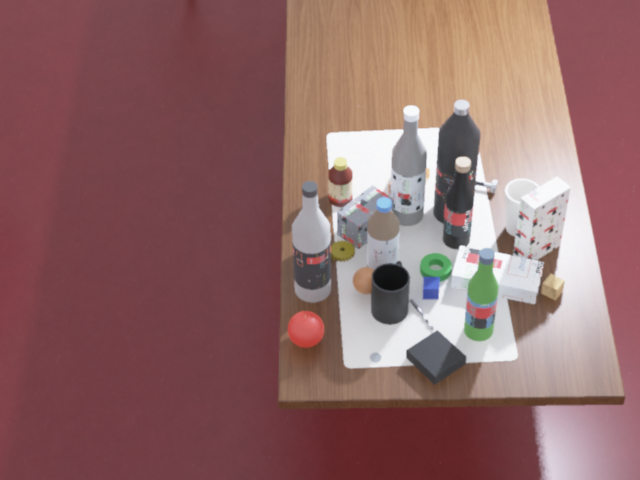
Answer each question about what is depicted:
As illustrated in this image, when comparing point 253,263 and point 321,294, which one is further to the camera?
point 253,263

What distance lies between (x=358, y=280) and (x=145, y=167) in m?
1.364

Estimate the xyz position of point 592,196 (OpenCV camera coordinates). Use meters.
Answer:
(0.784, -0.125, 3.777)

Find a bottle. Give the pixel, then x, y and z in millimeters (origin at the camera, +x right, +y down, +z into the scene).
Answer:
(454, 147), at (276, -190, 2694)

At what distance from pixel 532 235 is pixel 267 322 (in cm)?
98.6

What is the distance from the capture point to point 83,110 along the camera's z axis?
4067 mm

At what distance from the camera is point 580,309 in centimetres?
269.8

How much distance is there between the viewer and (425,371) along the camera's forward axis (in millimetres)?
2575

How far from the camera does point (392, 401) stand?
8.386ft

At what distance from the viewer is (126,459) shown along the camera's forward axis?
319.3 centimetres

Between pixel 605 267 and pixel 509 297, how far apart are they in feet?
3.153

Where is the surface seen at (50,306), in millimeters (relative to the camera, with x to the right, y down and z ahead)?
(-724, 179, 3528)

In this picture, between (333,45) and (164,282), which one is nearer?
(333,45)

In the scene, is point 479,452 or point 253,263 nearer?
point 479,452

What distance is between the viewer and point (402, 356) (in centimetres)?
262.1

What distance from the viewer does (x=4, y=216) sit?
376.1 cm

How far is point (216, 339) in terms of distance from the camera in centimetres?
344.2

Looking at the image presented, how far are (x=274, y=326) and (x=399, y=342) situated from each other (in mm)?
870
